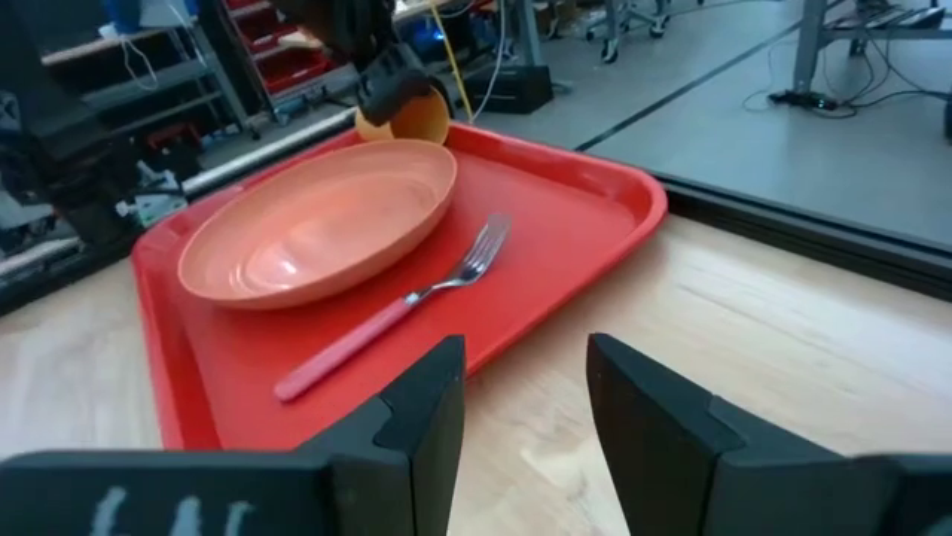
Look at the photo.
To put the tray at (x=583, y=203) where the pink-red handle is, should it go right or left in the photo?

left

Using the wrist camera's axes, express the position of the tray at (x=583, y=203) relative to the fork at (x=470, y=268) as left/right, up/down and forward/back distances. Measure in inches.

right 3.5 inches, up 2.1 inches, forward 1.5 inches

quick one: in the image, would the tray at (x=583, y=203) go down or up to get to the pink-red handle?

down

